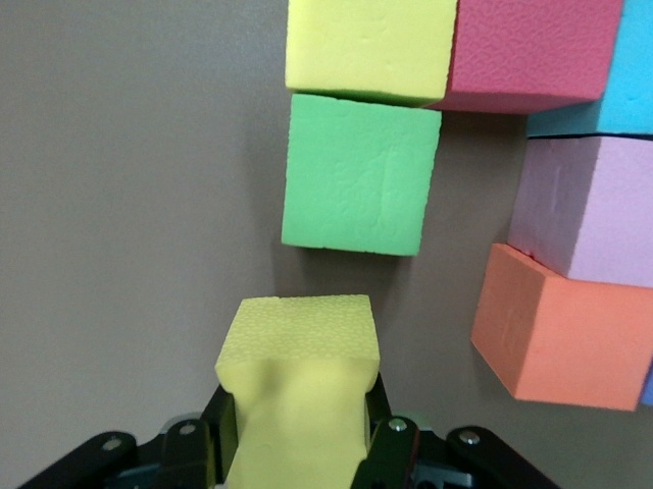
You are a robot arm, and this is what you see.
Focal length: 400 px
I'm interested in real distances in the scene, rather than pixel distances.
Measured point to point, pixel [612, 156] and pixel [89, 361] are 0.301 m apart.
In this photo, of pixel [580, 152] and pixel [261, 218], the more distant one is pixel [261, 218].
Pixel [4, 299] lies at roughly 0.237 m from the camera.
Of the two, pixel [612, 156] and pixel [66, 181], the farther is pixel [66, 181].
